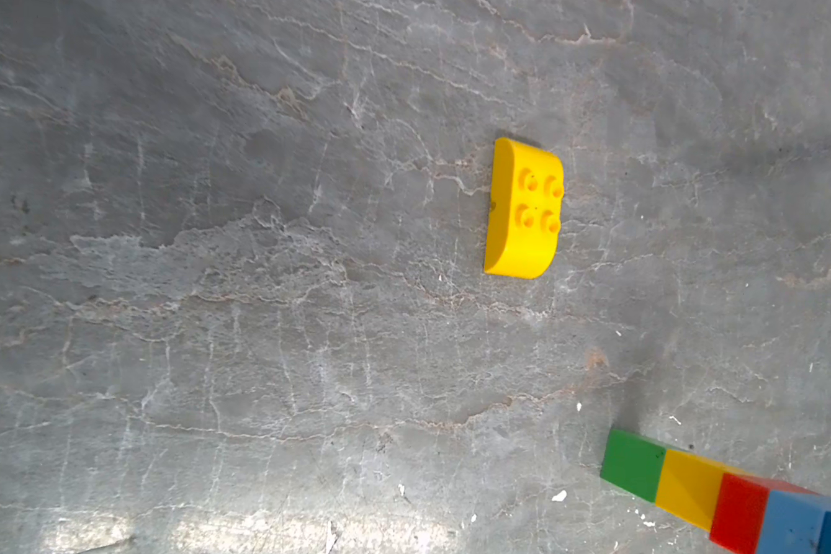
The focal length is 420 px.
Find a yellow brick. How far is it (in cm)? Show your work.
Position in the image: (690, 479)
Edges: (678, 517), (706, 459)
Span in pixels = sqrt((706 - 678)^2 + (517 - 459)^2) = 64 px
True span ≈ 3.3 cm
Distance from the camera = focal length * true span / span in pixels = 420 * 3.3 / 64 = 21.7 cm
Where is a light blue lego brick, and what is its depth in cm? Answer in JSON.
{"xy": [794, 518], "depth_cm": 17.4}
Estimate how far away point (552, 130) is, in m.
0.23
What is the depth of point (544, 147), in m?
0.23
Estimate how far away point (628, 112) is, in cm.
25.4
